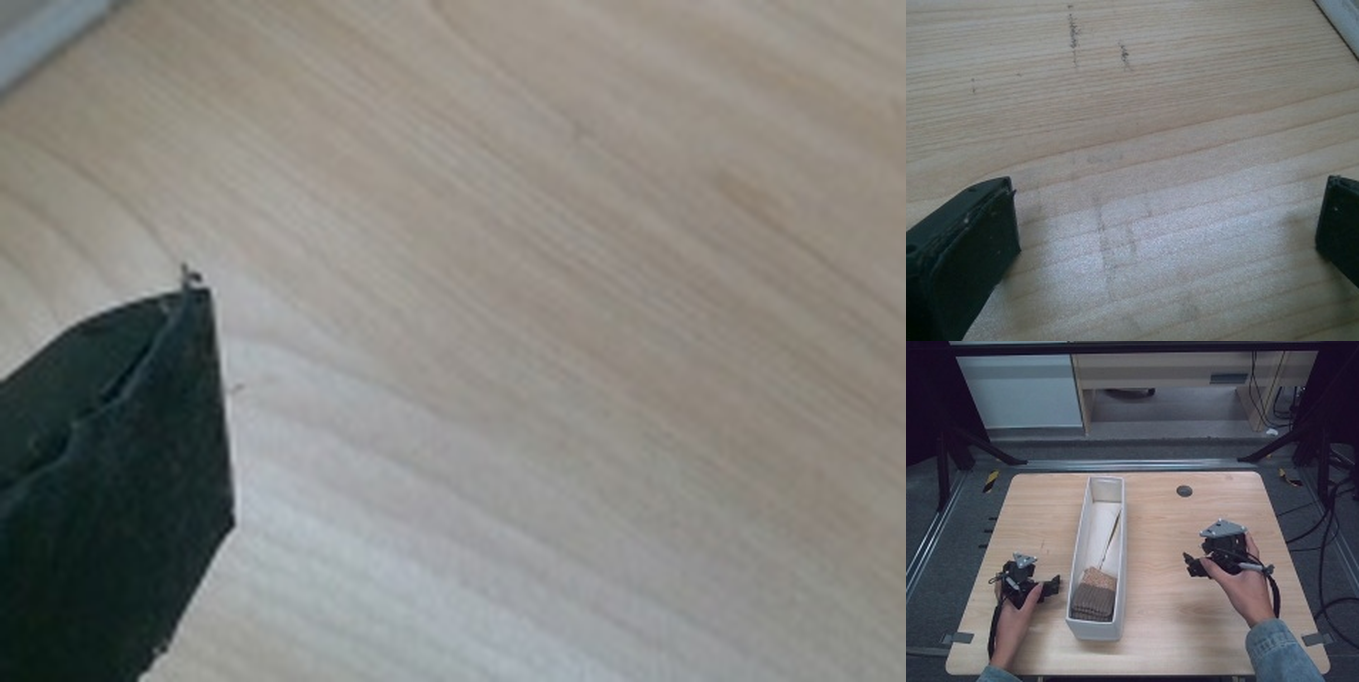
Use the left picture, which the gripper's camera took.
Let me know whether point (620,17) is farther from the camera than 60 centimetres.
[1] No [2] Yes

[1] No

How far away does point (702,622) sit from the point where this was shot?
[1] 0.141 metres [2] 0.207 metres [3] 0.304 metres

[2] 0.207 metres

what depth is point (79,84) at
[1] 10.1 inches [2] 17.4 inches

[1] 10.1 inches

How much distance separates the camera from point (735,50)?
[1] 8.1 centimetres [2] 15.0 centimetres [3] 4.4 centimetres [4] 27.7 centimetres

[4] 27.7 centimetres

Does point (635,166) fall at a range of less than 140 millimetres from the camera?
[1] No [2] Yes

[1] No

